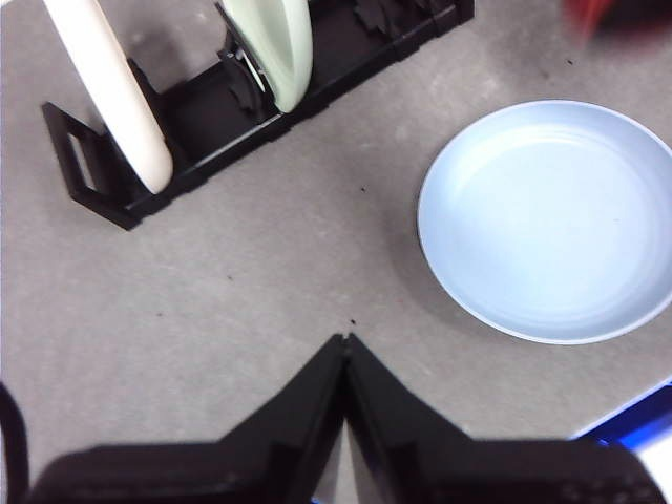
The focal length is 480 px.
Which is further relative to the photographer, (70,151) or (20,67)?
(20,67)

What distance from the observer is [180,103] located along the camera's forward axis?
1.684 ft

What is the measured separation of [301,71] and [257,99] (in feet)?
0.35

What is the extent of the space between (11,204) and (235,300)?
0.30 metres

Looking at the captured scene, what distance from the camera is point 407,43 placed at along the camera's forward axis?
18.15 inches

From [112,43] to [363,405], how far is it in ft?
1.08

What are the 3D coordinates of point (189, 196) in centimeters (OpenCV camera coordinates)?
(-15.4, -5.6, 47.7)

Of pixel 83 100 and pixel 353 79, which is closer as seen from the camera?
pixel 353 79

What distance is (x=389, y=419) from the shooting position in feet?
0.28

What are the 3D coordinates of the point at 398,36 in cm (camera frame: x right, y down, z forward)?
(5.2, -20.7, 45.8)

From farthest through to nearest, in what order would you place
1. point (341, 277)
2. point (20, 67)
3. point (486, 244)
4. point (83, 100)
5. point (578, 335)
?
point (20, 67)
point (83, 100)
point (341, 277)
point (486, 244)
point (578, 335)

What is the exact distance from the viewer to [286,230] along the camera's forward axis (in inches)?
17.31

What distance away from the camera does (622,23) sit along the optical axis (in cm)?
42.9

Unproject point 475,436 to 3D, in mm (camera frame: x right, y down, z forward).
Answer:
(96, 134, 349)

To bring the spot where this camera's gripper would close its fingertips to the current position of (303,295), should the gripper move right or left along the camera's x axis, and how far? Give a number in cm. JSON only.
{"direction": "left", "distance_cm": 3.5}

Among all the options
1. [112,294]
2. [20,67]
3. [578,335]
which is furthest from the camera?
[20,67]

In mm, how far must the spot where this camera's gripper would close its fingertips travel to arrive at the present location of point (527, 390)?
266

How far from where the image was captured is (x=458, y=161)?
40.8cm

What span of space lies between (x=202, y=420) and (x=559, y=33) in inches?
18.43

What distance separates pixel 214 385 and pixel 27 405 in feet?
0.61

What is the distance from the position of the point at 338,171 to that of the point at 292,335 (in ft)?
0.52

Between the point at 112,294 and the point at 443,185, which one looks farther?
the point at 112,294

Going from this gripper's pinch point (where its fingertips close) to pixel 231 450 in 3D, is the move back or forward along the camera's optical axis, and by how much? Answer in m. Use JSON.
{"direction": "back", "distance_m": 0.076}

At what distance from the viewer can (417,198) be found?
420mm

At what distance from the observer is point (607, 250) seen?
363mm

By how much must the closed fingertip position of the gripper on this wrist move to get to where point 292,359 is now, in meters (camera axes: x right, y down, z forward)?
(-0.043, 0.062, 0.266)

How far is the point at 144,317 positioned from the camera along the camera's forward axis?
0.44m
